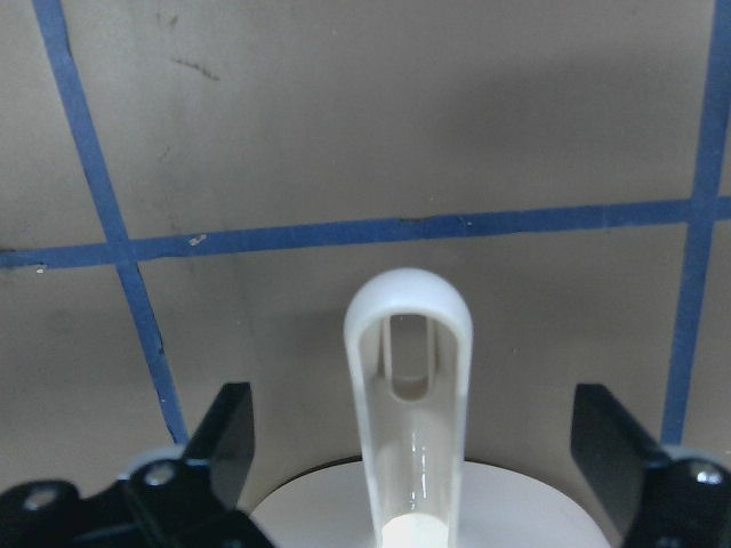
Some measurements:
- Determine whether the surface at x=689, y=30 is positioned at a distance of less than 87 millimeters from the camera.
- nope
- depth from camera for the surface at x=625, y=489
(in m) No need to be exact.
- 0.11 meters
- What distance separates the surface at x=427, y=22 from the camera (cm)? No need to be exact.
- 19 centimeters
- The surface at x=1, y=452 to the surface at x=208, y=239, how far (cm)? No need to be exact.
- 17 centimeters
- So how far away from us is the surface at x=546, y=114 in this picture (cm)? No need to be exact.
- 20 centimeters
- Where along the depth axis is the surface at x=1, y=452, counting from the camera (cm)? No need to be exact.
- 27 centimeters
